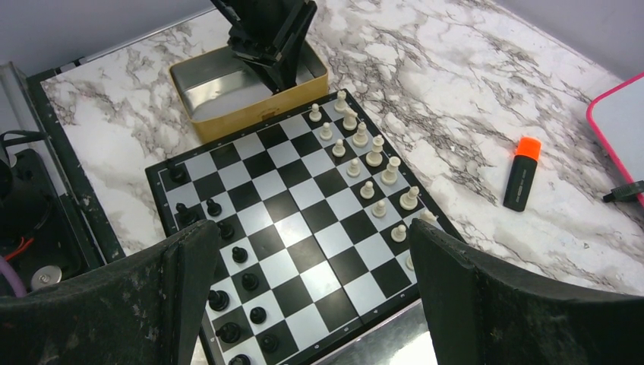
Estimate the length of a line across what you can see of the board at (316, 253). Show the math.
True span ≈ 27.7 cm
Endpoints: (264, 121), (350, 339)
Span in the image = √((350 - 264)² + (339 - 121)²) = 234 px
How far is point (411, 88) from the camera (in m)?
0.487
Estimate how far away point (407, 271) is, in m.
0.338
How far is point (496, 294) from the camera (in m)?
0.073
